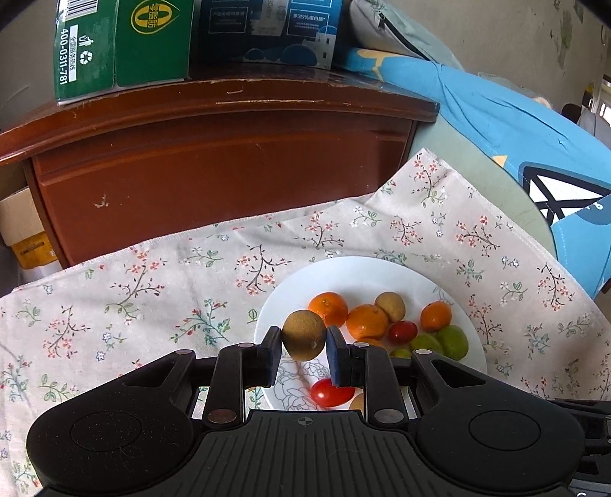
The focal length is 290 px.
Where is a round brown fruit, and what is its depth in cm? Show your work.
Location: (304, 327)
Edge pixels: (303, 309), (303, 360)
Size in pixels = 360 − 309 = 51 px
Physical size ≈ 2.9 cm
Depth = focal length × physical size / size in pixels = 290 × 2.9 / 51 = 16.5 cm
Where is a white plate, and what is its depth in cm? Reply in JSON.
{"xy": [359, 278], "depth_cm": 27.6}
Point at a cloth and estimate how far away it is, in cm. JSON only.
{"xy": [196, 289], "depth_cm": 24.6}
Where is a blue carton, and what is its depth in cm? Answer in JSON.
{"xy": [277, 31], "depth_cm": 34.8}
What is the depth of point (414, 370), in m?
0.096
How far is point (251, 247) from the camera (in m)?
0.283
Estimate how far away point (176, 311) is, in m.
0.225
